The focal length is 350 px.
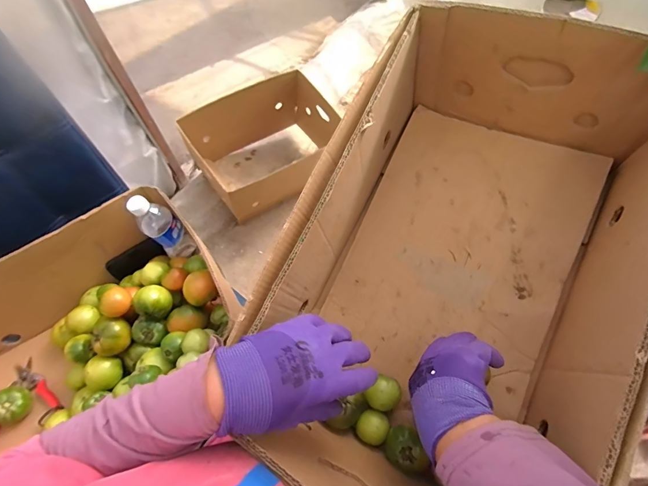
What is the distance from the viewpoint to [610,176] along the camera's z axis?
1.495ft

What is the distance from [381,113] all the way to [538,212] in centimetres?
26.3

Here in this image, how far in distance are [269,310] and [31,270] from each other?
0.524m

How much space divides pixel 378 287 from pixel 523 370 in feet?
0.689

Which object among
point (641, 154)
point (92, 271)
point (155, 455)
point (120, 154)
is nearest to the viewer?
point (155, 455)

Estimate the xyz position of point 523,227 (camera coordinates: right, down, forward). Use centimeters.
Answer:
(27.7, -2.1, 47.3)

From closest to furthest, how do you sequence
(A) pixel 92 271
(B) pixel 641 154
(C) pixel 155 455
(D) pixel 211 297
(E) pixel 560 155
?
1. (C) pixel 155 455
2. (B) pixel 641 154
3. (E) pixel 560 155
4. (D) pixel 211 297
5. (A) pixel 92 271

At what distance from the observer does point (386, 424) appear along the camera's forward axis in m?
0.421

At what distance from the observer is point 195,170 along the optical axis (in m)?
1.422

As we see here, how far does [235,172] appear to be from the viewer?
55.00 inches

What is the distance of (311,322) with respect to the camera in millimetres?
334

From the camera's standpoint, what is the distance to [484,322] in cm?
45.8

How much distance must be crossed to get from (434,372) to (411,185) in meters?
0.288

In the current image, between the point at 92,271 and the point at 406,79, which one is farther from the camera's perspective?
the point at 92,271

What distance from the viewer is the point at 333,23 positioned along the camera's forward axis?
1.898 meters

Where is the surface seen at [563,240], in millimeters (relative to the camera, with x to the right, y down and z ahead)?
(317, -2, 451)

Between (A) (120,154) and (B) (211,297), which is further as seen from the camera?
(A) (120,154)

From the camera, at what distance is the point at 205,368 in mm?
291

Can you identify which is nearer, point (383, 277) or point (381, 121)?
point (381, 121)

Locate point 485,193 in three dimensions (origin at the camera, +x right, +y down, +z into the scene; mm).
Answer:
(235, -71, 496)

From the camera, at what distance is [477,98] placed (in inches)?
19.22

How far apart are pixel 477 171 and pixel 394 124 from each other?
0.461 ft

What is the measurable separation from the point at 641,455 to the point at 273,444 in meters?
0.892
